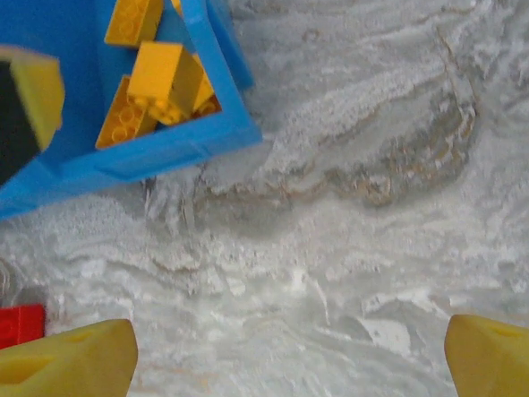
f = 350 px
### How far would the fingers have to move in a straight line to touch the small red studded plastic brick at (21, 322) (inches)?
10.6 inches

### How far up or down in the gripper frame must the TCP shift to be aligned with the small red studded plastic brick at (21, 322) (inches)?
down: 4.8 inches

